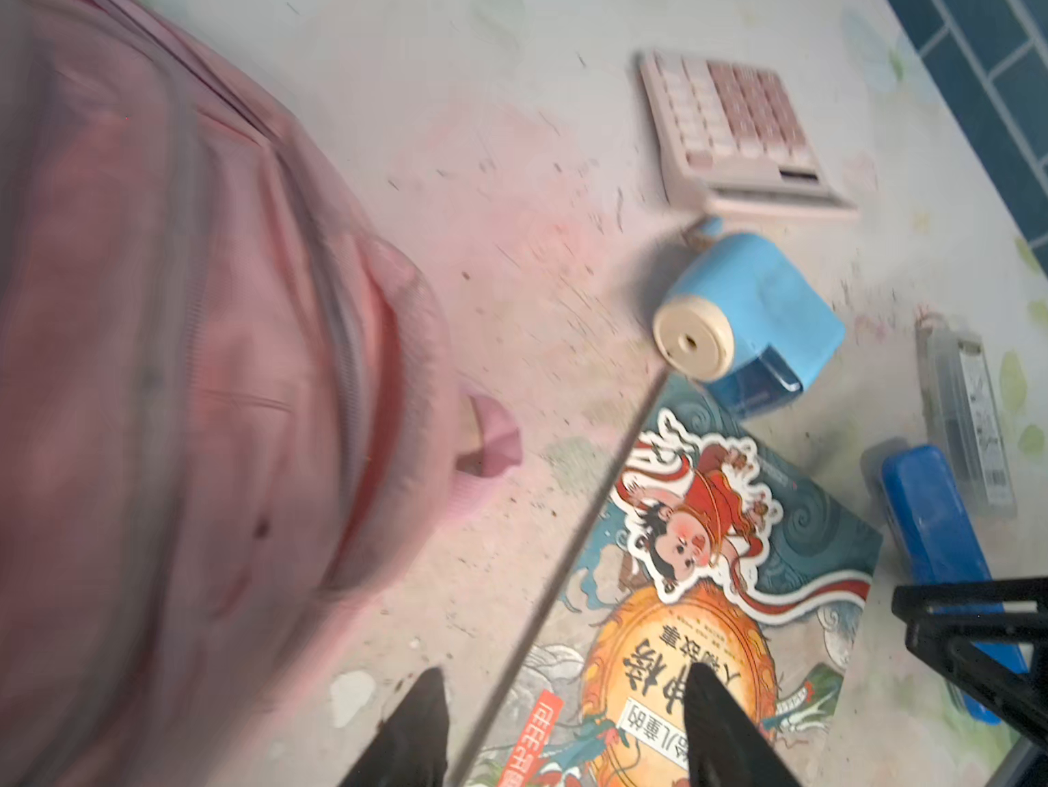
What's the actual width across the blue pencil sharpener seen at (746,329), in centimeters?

~8.5 cm.

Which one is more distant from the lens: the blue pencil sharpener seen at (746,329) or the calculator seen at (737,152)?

The calculator.

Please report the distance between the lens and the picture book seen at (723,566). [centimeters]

~26.3 cm.

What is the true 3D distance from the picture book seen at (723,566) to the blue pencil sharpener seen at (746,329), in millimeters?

~125 mm.

